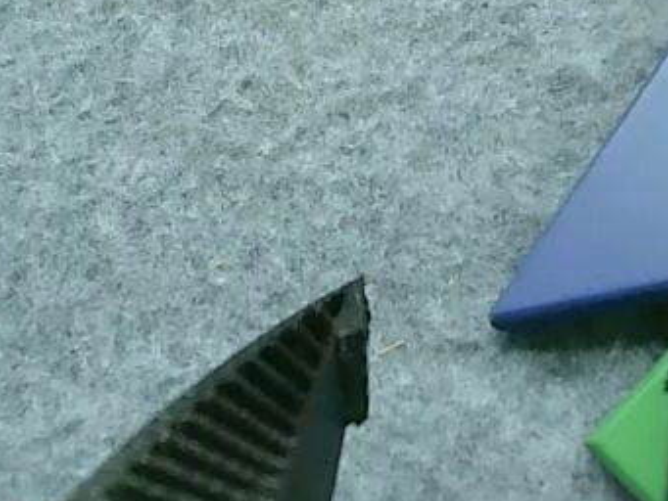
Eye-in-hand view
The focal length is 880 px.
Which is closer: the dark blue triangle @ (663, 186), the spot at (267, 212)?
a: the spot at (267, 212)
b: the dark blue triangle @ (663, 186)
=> b: the dark blue triangle @ (663, 186)
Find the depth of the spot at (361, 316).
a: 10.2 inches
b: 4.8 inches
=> b: 4.8 inches
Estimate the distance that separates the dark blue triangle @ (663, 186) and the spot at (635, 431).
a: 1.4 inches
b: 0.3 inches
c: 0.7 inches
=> a: 1.4 inches
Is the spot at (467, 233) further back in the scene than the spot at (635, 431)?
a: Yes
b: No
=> a: Yes
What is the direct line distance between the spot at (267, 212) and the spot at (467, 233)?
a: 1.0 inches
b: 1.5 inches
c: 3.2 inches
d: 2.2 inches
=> b: 1.5 inches
